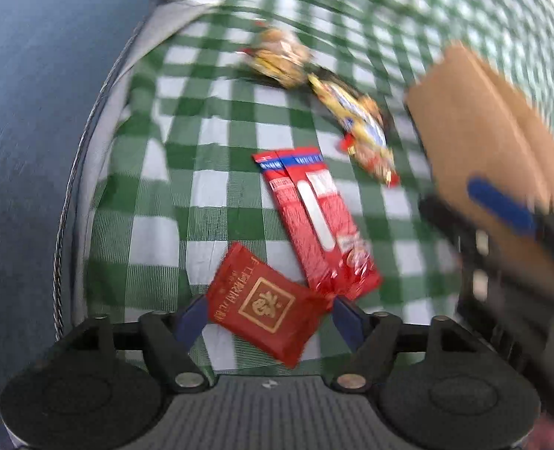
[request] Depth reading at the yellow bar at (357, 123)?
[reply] It's about 0.266 m away.
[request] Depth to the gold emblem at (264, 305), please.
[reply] Approximately 0.172 m.
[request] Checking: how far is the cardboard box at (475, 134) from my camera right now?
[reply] Roughly 0.230 m from the viewpoint.
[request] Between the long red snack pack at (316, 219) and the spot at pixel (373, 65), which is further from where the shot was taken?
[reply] The spot at pixel (373, 65), it's more distant.
